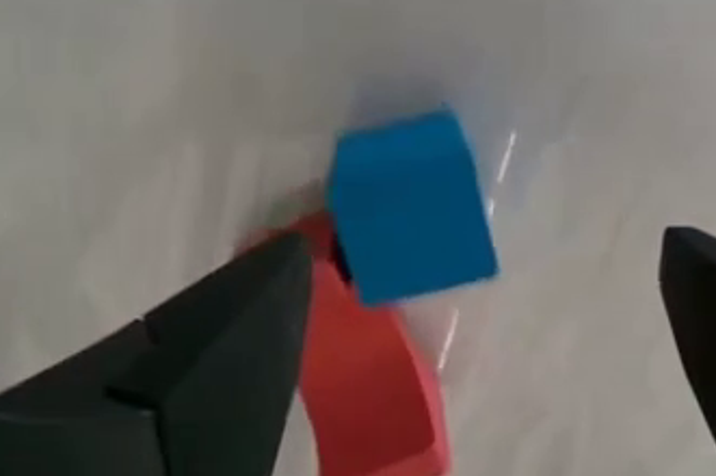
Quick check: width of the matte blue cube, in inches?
1.1 in

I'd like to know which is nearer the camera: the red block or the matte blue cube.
the matte blue cube

